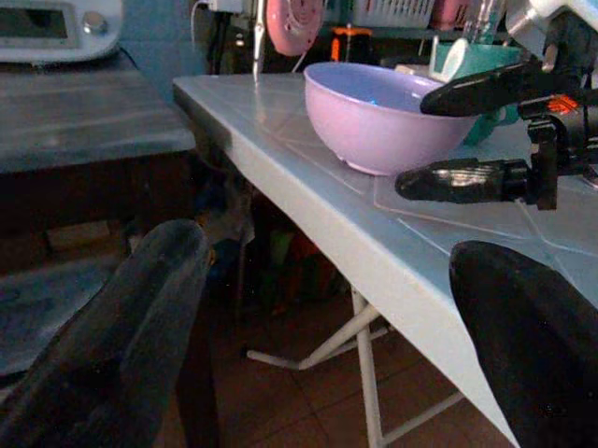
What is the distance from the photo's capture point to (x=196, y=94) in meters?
0.55

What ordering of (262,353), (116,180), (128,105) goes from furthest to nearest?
(262,353)
(128,105)
(116,180)

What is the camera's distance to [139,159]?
377 millimetres

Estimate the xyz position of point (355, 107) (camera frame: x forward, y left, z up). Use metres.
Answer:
(0.251, -0.035, 0.078)

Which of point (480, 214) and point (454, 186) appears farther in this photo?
point (480, 214)

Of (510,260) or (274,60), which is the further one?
(274,60)

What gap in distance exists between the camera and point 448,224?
24.5 centimetres

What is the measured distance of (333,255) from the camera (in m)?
0.27

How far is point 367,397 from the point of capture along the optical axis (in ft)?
2.21

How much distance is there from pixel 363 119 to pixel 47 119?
0.34 metres

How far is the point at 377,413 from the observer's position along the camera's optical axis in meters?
0.68

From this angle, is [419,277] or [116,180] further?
[116,180]

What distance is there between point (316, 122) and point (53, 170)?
0.25 meters

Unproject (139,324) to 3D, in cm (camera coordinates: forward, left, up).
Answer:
(6.1, 2.7, -1.6)

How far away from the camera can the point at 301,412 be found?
0.88 metres

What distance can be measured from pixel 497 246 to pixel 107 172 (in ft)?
1.23

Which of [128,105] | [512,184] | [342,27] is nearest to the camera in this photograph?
[512,184]

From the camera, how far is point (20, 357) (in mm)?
666

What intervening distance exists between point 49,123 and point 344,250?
339mm

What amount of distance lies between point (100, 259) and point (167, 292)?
909 mm

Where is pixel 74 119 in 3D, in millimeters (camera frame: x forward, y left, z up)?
(398, 246, 112)

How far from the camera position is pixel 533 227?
24.8cm

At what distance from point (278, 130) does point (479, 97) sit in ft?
0.77
